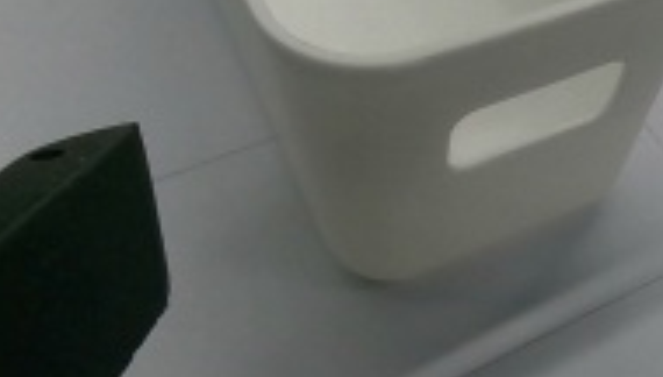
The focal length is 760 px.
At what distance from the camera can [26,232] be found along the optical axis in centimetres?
7.4

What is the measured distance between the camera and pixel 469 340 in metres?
0.194

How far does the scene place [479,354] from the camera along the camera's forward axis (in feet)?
0.630

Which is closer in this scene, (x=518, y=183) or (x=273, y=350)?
(x=518, y=183)

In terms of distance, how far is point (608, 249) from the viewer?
20.4 centimetres

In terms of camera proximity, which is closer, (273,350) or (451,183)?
(451,183)

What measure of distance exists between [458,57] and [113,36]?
0.557 ft

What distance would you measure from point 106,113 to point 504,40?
0.156 metres

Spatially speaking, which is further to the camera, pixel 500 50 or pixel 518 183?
pixel 518 183

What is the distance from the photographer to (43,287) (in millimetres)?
76

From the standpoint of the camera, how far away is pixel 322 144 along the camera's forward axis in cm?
15.3

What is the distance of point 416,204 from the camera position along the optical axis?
0.170 m

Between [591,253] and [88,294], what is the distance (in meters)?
0.155

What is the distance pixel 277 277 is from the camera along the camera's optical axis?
212mm

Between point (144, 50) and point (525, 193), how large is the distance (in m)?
0.140

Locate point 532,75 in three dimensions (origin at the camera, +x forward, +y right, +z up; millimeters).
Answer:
(141, 38, 22)

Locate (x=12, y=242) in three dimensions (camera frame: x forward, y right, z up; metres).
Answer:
(0.072, -0.027, -0.005)
